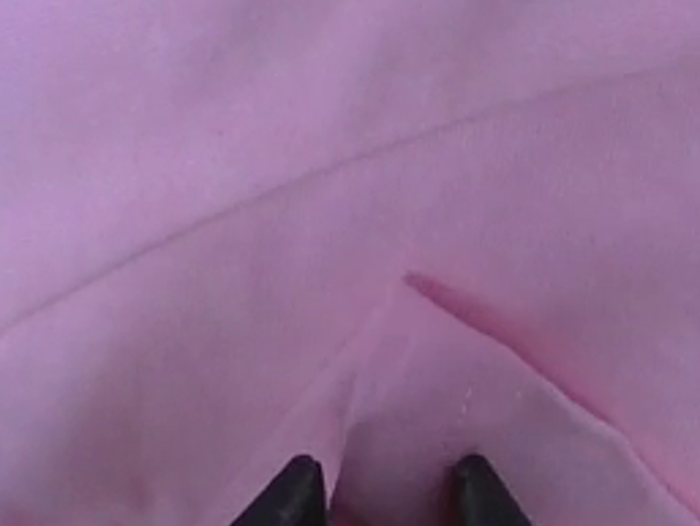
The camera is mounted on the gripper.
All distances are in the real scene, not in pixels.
The direct distance between the spot at (687, 12) and the spot at (202, 442) works out to 9 cm.
The spot at (55, 442) lies at roughly 17 cm from the camera.
The camera is separated from the spot at (202, 442) by 16 cm.
The spot at (249, 382) has a depth from the camera of 15 cm.
The nearer to the camera, of the spot at (6, 344) and the spot at (461, 211), is the spot at (461, 211).
